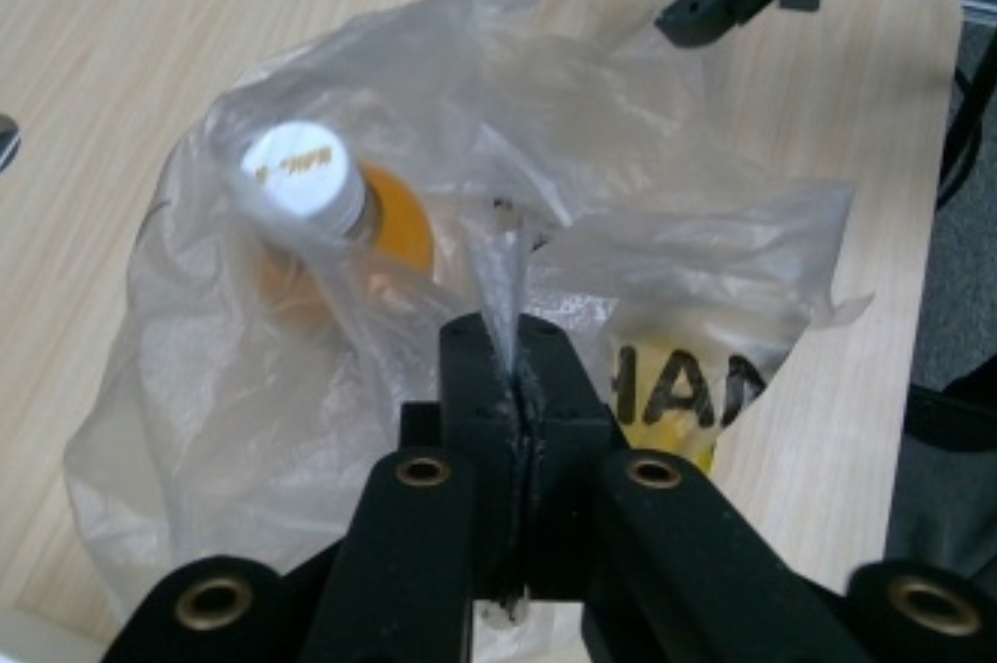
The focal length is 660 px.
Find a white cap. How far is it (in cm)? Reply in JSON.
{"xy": [305, 170], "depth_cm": 16.9}
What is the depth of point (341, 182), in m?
0.168
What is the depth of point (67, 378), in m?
0.337
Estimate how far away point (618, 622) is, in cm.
7.2
